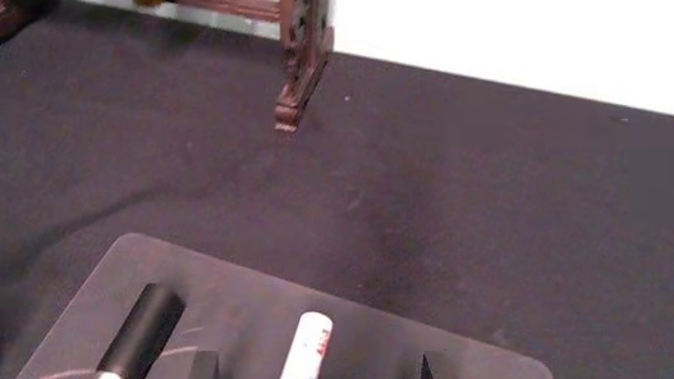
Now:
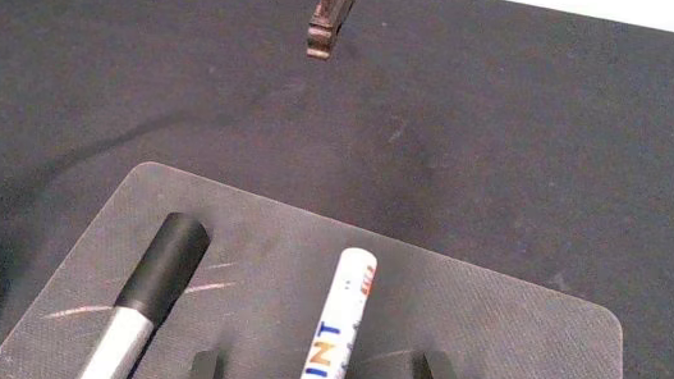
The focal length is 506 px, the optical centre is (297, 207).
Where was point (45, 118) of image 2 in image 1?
[37, 193]
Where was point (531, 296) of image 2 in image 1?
[472, 352]
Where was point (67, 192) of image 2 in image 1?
[56, 263]
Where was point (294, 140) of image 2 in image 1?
[263, 210]
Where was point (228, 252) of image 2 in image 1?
[200, 317]
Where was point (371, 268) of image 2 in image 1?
[326, 330]
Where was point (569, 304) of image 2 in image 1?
[506, 358]
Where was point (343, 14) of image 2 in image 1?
[308, 91]
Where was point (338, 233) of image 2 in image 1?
[300, 297]
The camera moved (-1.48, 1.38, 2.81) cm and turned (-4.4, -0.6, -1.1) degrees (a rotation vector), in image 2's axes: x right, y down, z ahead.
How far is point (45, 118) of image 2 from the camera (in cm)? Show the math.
Match in image 1: (37, 193)
Lens distortion: small
Corrected for the turn = (37, 193) rotated by (4.4, 0.6, 1.1) degrees = (43, 149)
Disparity in y = 149 - 118 = 31 px
Pixels from centre = 149 - 207 = -58 px
Depth = (focal length × move down - pixels from centre × move ahead) / disparity = (506 × 1.38 - (-58) × 2.81) / 31 = (698.28 - (-162.98)) / 31 = 861.26 / 31 = 27.8 cm
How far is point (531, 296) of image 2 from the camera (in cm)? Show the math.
Match in image 1: (472, 352)
Lens distortion: small
Corrected for the turn = (472, 352) rotated by (4.4, 0.6, 1.1) degrees = (472, 315)
Disparity in x = 472 - 531 = -59 px
Pixels from centre = 472 - 297 = 175 px
Depth = (focal length × move right - pixels from centre × move ahead) / disparity = (506 × (-1.48) - 175 × 2.81) / (-59) = (-748.88 - 491.75) / (-59) = -1240.63 / (-59) = 21.0 cm
